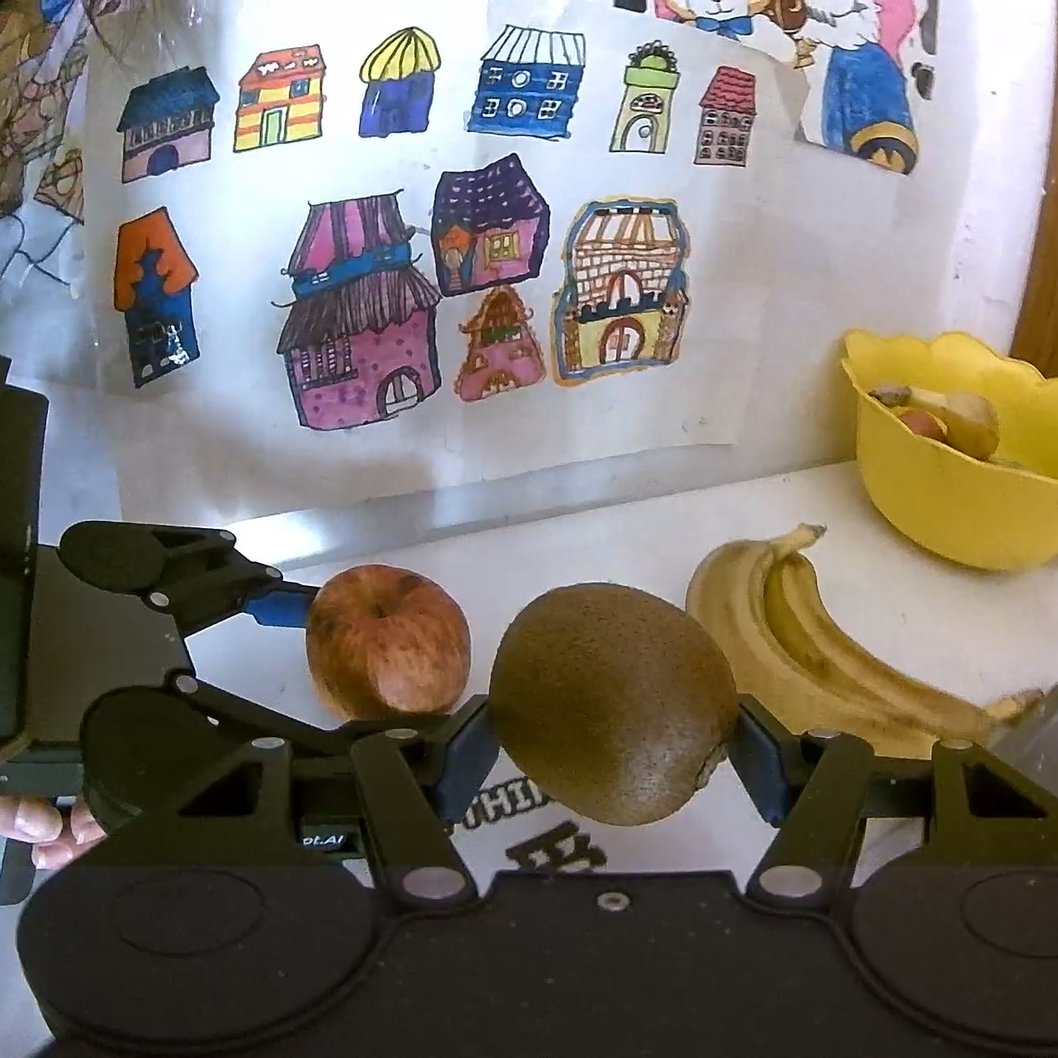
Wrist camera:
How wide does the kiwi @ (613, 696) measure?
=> Around 2.1 inches
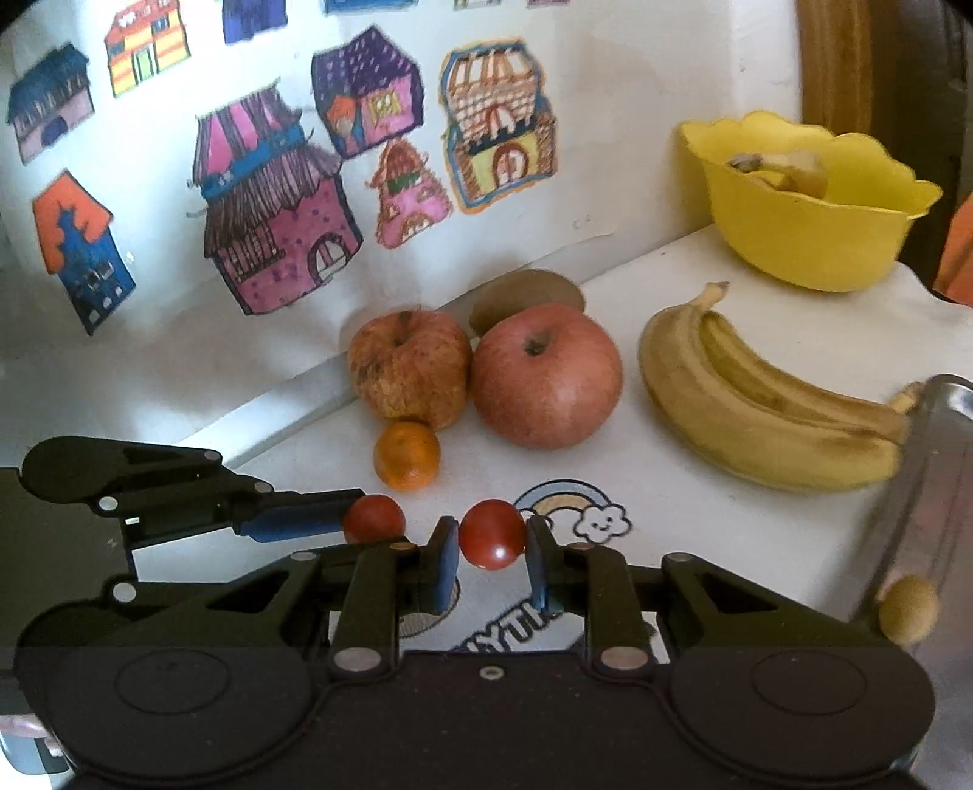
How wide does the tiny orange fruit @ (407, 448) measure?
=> Around 1.3 inches
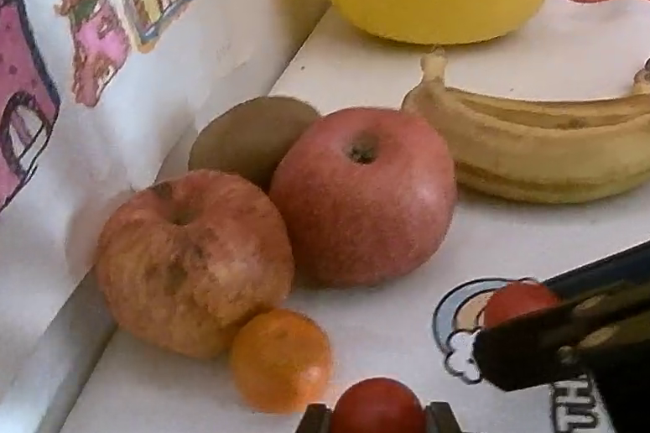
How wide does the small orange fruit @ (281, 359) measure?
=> Around 1.3 inches
